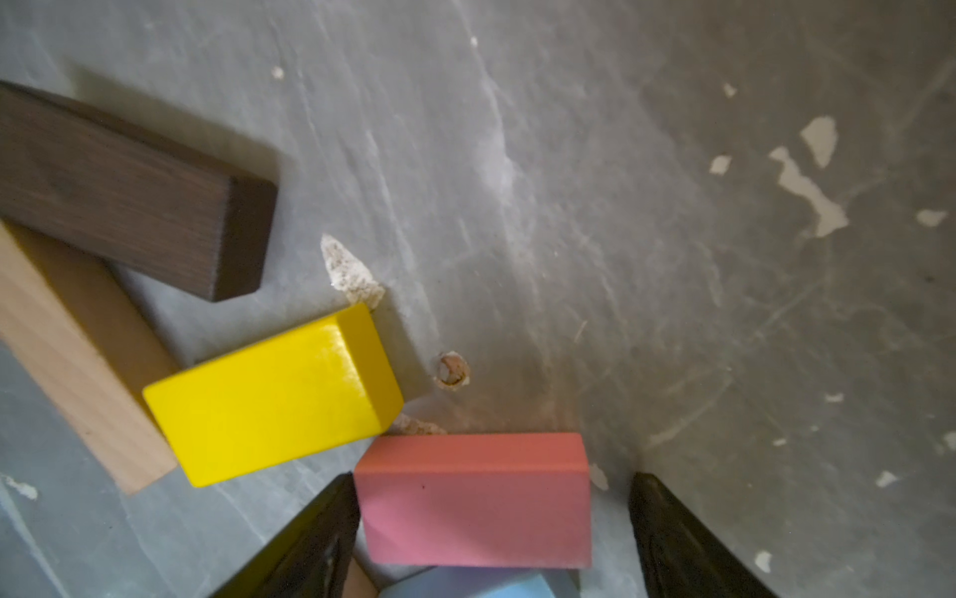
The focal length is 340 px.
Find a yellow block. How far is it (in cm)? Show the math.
Position in the image: (274, 398)
Endpoints: (170, 445), (388, 361)
Size in the image = sqrt((388 - 170)^2 + (445 - 361)^2) = 234 px
Real size: about 6.2 cm
Depth = focal length * real size / size in the image = 340 * 6.2 / 234 = 9.0 cm
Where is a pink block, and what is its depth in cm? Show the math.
Position in the image: (476, 500)
Endpoints: (359, 503), (590, 500)
Size in the image = sqrt((590 - 359)^2 + (503 - 500)^2) = 231 px
Real size: about 6.0 cm
Depth = focal length * real size / size in the image = 340 * 6.0 / 231 = 8.8 cm
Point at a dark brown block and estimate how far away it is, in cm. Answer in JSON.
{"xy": [129, 197], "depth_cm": 7.7}
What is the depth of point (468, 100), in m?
0.079
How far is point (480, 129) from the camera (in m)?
0.080
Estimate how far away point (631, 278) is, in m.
0.084
